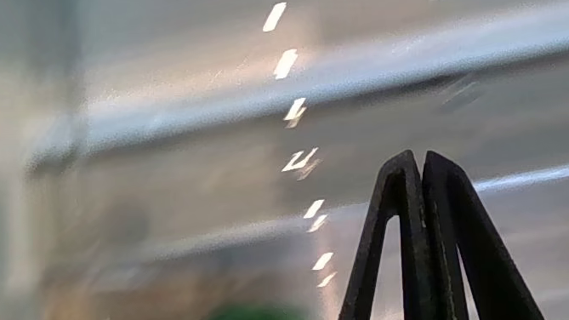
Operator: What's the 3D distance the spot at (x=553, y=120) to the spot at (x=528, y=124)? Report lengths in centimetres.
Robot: 1.3 cm
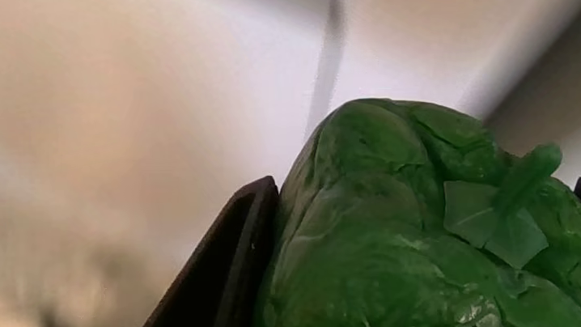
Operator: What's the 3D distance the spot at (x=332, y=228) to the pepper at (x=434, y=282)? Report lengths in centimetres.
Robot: 1.7 cm
